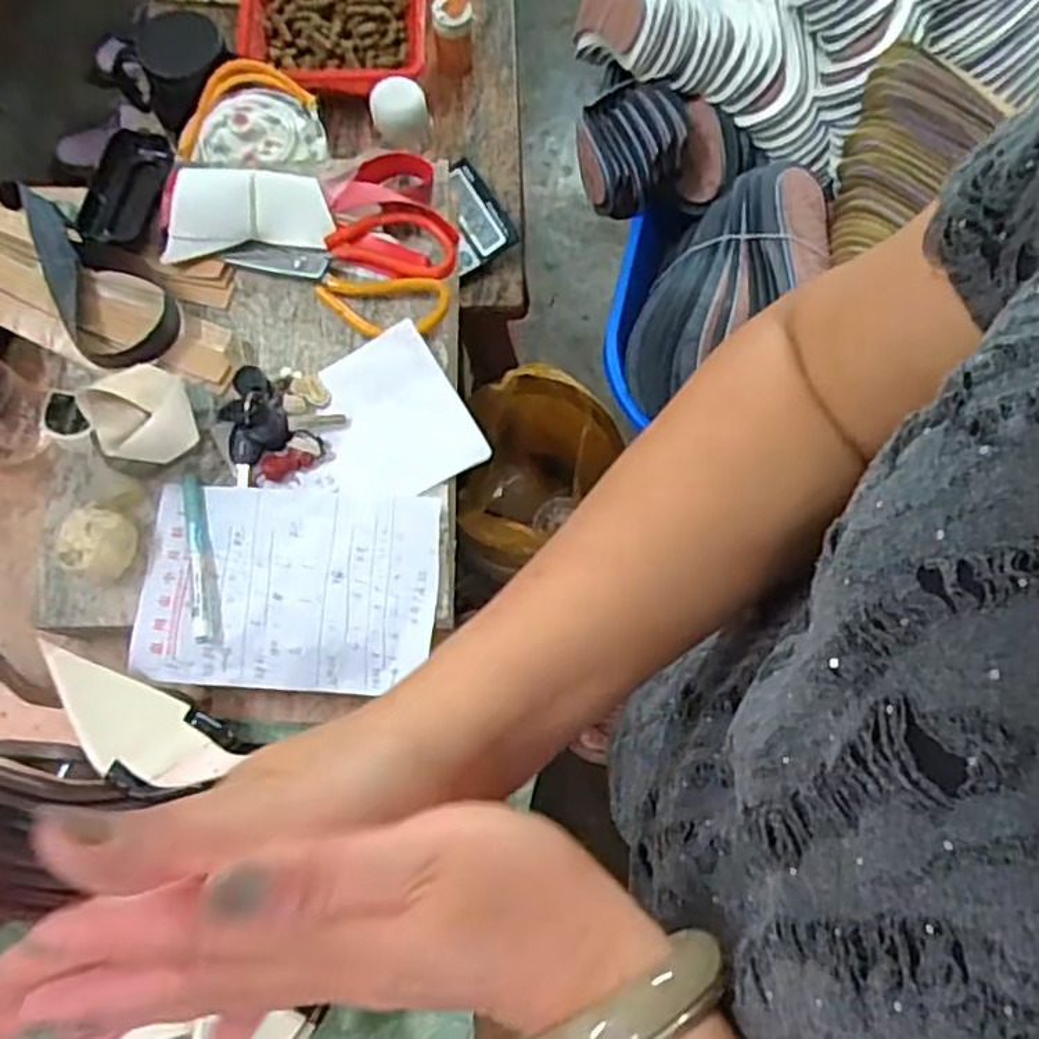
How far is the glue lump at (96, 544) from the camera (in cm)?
57.6
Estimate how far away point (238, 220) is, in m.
0.649
